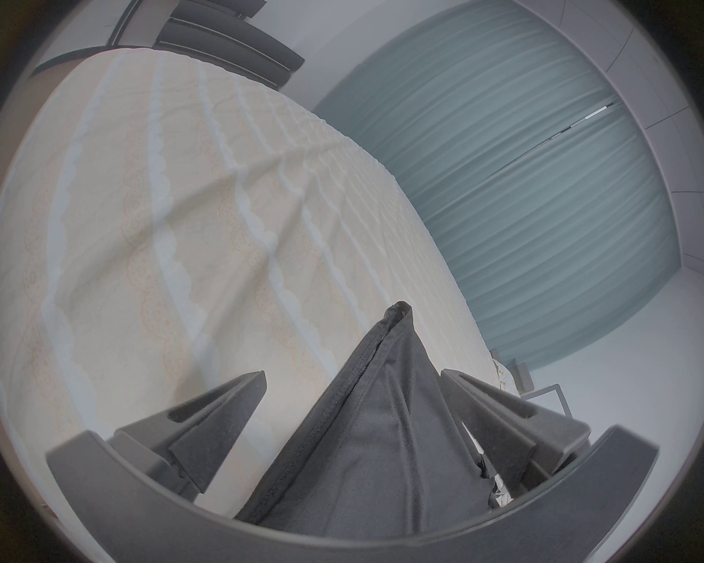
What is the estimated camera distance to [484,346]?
3.386ft

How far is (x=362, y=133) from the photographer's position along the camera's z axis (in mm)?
1479

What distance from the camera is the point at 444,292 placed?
2.172ft

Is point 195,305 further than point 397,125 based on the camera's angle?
No

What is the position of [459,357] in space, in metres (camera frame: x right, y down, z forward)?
(0.297, 0.207, 0.462)

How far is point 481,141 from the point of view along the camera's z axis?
1.06 m

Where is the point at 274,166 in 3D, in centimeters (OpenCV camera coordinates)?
(-9.7, -14.5, 20.7)

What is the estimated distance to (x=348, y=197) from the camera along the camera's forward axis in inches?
13.78

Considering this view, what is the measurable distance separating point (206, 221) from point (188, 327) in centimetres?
8.1

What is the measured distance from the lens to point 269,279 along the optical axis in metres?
0.14

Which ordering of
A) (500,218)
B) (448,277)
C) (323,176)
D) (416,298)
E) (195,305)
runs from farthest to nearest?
1. (500,218)
2. (448,277)
3. (416,298)
4. (323,176)
5. (195,305)

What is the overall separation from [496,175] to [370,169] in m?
1.13

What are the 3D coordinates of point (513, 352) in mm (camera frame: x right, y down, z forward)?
(1462, 632, 1335)

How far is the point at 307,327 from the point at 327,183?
25.8 cm

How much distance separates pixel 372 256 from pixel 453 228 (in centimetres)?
134.7

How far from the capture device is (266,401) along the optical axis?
102 mm

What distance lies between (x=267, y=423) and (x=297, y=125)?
506 mm

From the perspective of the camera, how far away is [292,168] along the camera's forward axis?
24.0 cm

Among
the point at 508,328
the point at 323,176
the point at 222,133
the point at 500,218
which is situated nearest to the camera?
the point at 222,133

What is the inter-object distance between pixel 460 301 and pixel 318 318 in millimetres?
969

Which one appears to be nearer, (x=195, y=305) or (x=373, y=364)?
(x=195, y=305)

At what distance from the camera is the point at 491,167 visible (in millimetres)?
1086
